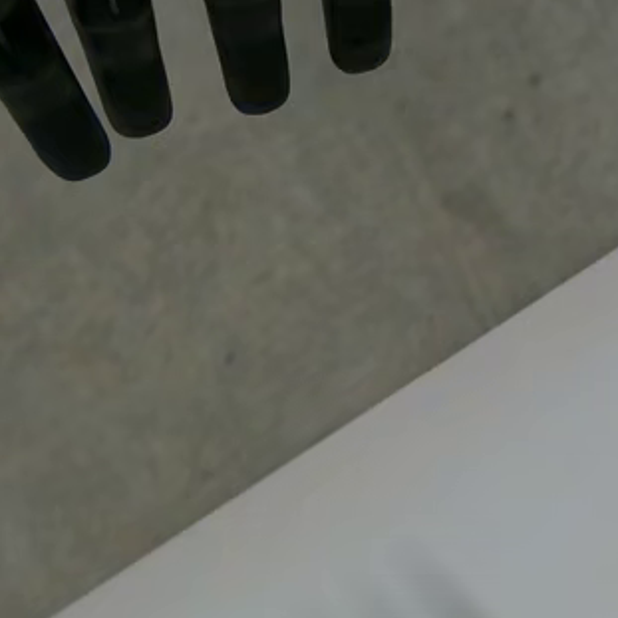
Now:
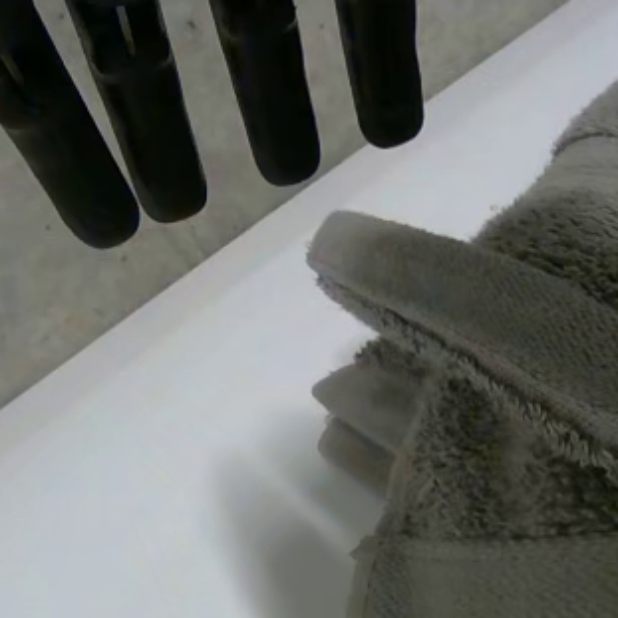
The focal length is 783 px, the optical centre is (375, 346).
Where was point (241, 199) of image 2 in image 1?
[533, 273]
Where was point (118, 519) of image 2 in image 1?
[600, 554]
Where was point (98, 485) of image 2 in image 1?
[543, 523]
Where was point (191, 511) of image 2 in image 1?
out of view
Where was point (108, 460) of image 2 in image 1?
[537, 502]
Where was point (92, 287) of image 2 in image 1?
[401, 342]
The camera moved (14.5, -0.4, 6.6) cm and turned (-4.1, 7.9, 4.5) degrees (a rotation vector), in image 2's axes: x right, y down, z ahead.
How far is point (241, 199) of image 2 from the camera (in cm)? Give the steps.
In image 1: (533, 273)
Lens distortion: small
Without the rotation = (533, 273) rotated by (4.1, -7.9, -4.5) degrees = (416, 210)
Disparity in x = 416 - 241 = 175 px
Pixels from centre = 416 - 375 = 41 px
Depth = (focal length * move right - pixels from centre * move ahead) / disparity = (783 * 14.5 - 41 * 6.6) / 175 = (11353.5 - 270.6) / 175 = 11082.9 / 175 = 63.3 cm
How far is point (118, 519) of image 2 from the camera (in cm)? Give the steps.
In image 1: (600, 554)
Lens distortion: small
Without the rotation = (600, 554) rotated by (4.1, -7.9, -4.5) degrees = (497, 476)
Disparity in x = 497 - 118 = 379 px
Pixels from centre = 497 - 375 = 122 px
Depth = (focal length * move right - pixels from centre * move ahead) / disparity = (783 * 14.5 - 122 * 6.6) / 379 = (11353.5 - 805.2) / 379 = 10548.3 / 379 = 27.8 cm
